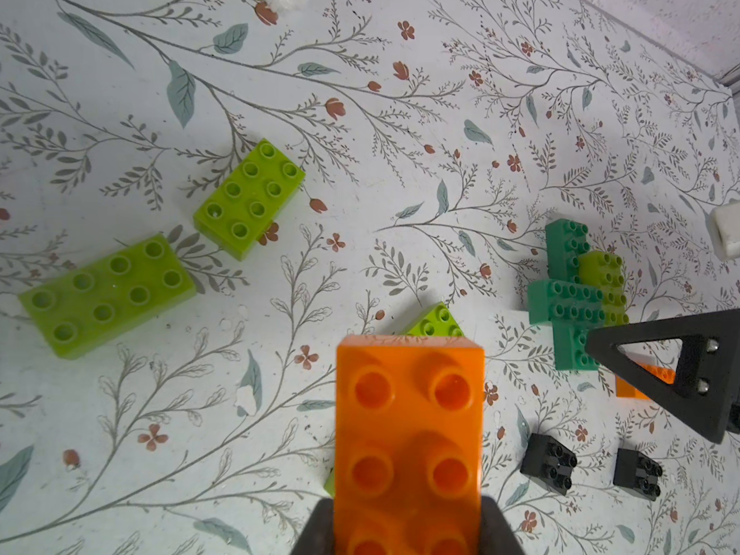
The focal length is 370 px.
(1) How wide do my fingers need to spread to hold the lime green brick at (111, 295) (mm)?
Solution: To grasp the lime green brick at (111, 295), the gripper must open about 35 millimetres.
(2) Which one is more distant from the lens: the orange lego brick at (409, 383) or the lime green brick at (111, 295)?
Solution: Between the lime green brick at (111, 295) and the orange lego brick at (409, 383), the one that lies farther from the camera is the lime green brick.
